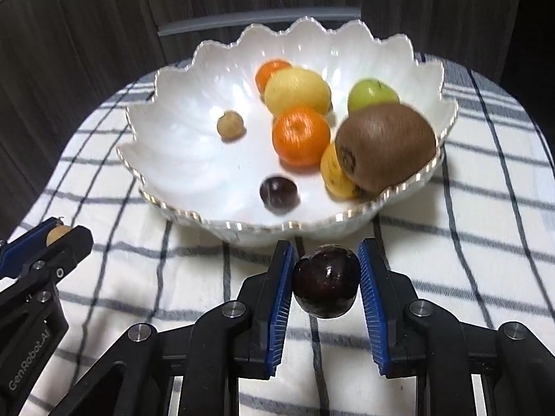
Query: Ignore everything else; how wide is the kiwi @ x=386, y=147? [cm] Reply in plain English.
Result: Close to 6.1 centimeters.
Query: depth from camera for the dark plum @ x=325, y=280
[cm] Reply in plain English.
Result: Roughly 10.2 centimeters.
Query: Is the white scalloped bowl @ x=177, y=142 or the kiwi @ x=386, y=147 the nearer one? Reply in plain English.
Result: The kiwi is the nearer one.
